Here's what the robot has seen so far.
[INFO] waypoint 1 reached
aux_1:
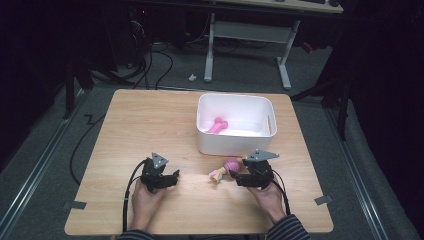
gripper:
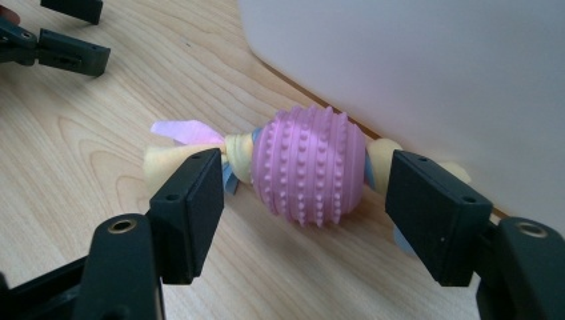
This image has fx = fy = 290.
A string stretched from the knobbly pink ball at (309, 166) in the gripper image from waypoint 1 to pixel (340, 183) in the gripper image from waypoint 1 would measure 1.5 cm.
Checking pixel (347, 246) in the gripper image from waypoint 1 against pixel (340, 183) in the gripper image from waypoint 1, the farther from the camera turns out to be pixel (347, 246) in the gripper image from waypoint 1.
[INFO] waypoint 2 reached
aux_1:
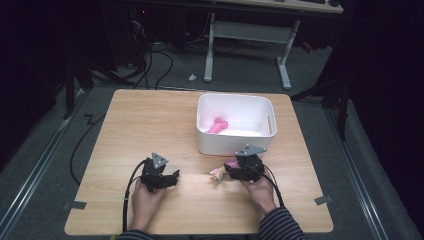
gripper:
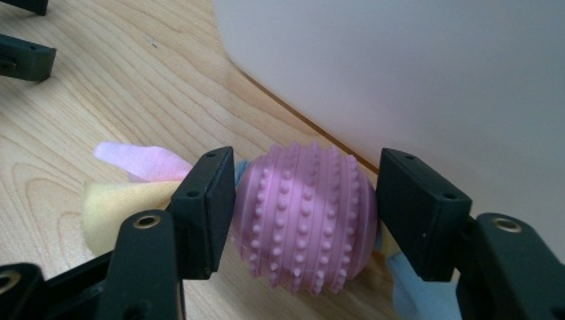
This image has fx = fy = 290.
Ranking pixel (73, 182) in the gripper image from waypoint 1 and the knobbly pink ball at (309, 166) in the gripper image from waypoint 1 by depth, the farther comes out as pixel (73, 182) in the gripper image from waypoint 1.
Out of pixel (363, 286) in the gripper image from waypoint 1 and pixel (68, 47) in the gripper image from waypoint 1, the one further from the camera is pixel (68, 47) in the gripper image from waypoint 1.
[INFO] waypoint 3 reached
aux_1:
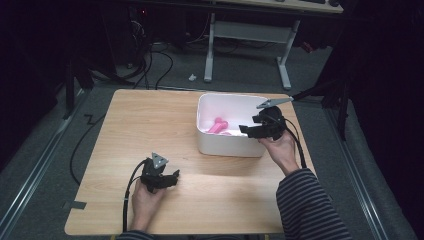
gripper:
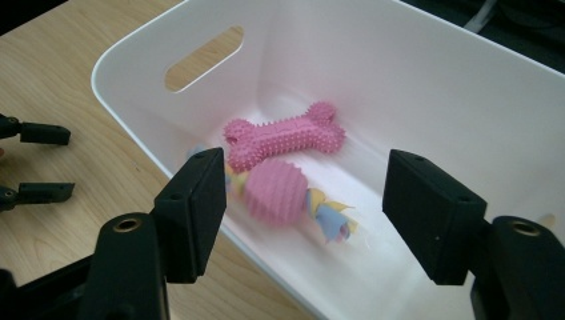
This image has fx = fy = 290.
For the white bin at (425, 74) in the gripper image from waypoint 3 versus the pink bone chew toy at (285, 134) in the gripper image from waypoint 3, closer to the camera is the white bin.
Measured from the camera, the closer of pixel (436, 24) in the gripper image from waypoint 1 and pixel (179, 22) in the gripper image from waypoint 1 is pixel (436, 24) in the gripper image from waypoint 1.
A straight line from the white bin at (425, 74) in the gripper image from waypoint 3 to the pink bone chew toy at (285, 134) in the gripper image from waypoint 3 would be 12.9 cm long.
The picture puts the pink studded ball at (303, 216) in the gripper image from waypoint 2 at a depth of 9.0 cm.
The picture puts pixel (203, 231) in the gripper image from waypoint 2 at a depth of 7.1 cm.
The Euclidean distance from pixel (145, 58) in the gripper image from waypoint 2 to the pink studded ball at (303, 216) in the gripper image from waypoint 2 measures 16.9 cm.
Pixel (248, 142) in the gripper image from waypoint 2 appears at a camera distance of 16.5 cm.
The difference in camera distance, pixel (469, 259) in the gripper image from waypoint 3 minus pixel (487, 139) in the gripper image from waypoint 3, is -13.3 cm.
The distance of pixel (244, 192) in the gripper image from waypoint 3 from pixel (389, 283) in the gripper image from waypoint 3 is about 14.4 cm.
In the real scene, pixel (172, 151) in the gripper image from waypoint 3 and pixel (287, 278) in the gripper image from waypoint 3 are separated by 14.5 cm, point to point.
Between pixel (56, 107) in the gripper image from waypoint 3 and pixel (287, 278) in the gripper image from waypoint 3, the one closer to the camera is pixel (287, 278) in the gripper image from waypoint 3.
